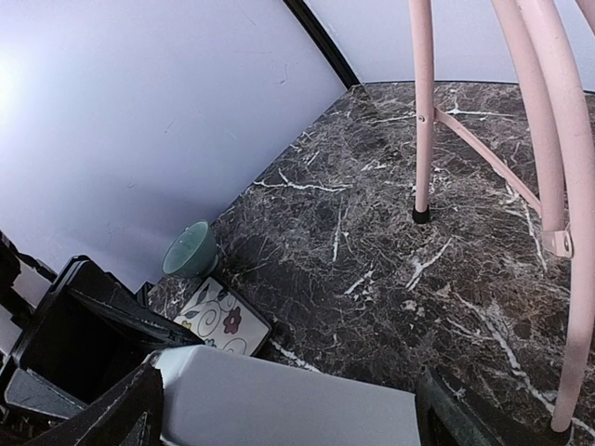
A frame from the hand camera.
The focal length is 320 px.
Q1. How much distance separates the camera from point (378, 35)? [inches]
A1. 21.9 inches.

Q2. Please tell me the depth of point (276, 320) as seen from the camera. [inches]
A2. 14.8 inches.

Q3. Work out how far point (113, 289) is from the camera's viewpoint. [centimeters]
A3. 13.0 centimeters.

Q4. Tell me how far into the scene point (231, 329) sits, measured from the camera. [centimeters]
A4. 39.9 centimeters.

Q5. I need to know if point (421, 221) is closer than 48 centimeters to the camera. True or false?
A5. True.

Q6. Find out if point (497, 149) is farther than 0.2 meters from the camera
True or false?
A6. True.

